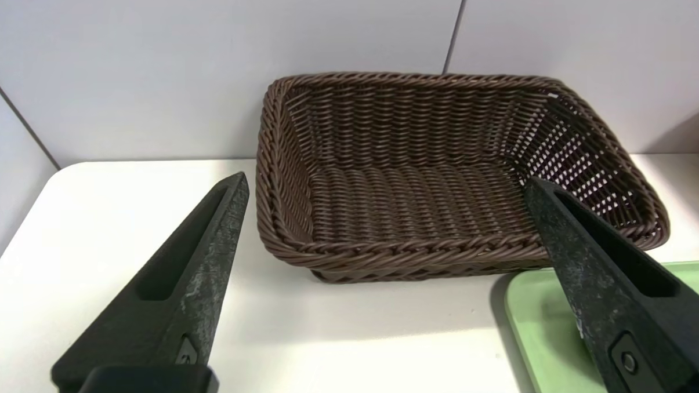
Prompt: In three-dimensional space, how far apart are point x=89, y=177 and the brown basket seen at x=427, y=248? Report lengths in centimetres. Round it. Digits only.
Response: 36

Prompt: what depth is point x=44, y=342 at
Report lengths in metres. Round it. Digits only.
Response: 0.28

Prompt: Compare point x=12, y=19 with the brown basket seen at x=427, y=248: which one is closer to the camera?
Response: brown basket seen at x=427, y=248

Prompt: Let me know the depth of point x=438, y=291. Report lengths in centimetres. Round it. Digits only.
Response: 33

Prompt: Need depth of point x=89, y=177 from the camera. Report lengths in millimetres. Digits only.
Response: 393

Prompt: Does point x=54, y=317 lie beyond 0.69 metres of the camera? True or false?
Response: false

